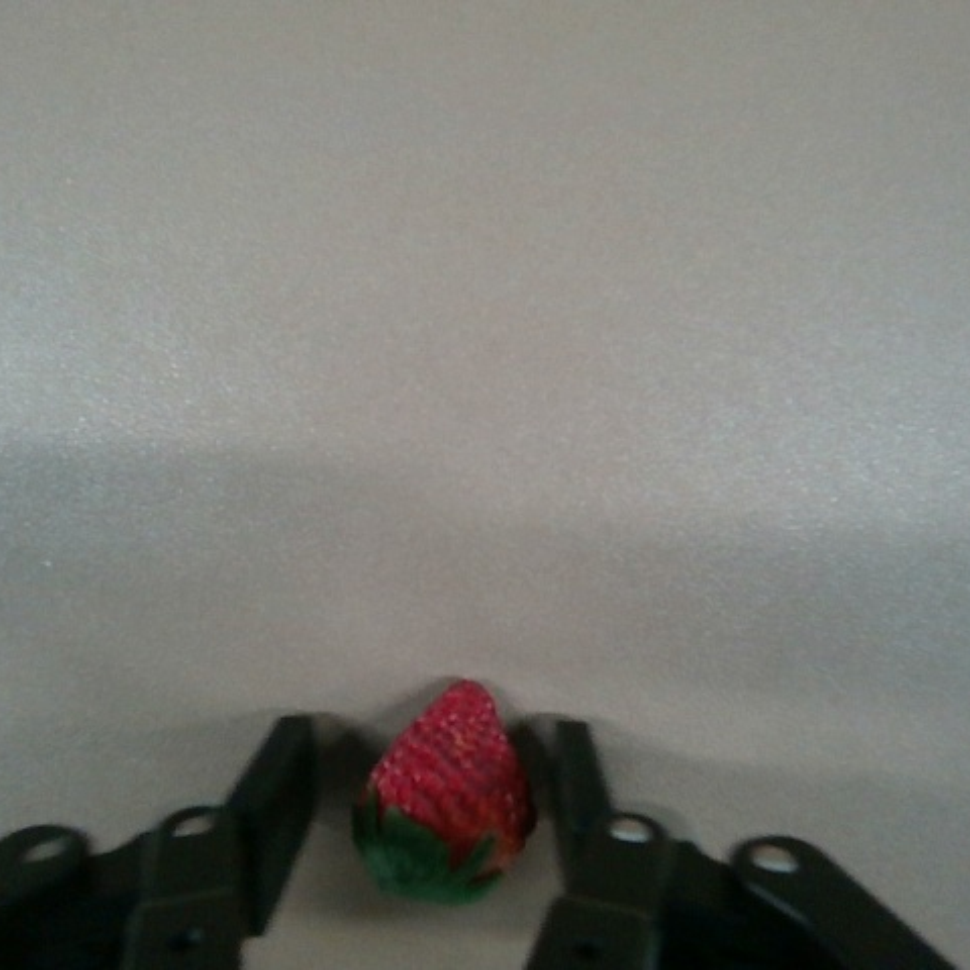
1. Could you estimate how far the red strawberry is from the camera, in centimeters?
12.7
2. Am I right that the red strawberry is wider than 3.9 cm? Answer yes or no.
no
